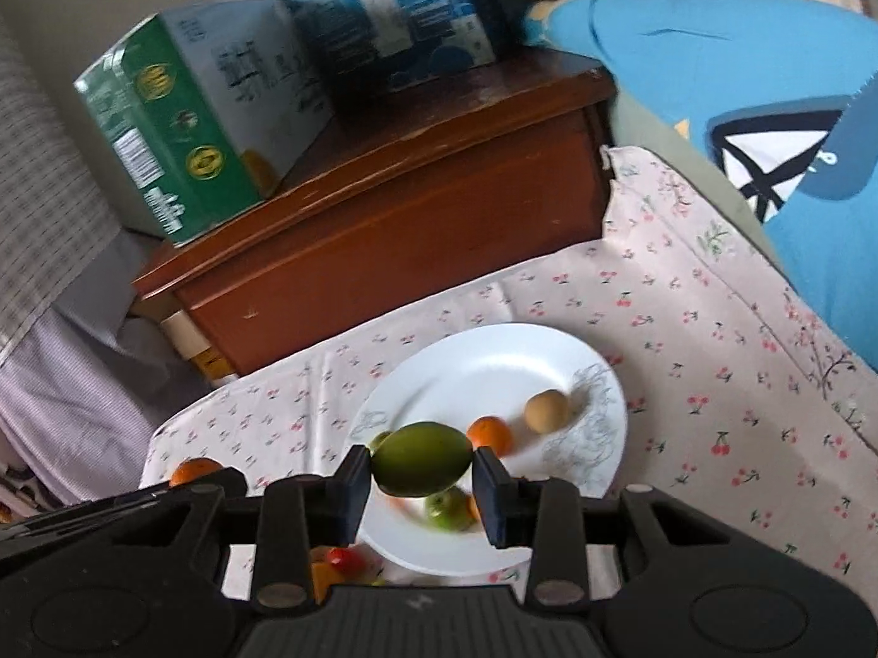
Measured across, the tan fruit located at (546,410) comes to 3.1 centimetres.
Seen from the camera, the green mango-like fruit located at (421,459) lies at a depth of 13.5 centimetres.
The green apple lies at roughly 26.0 centimetres from the camera.
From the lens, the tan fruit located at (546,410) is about 28.8 centimetres away.
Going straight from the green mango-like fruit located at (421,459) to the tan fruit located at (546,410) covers 17.3 centimetres.
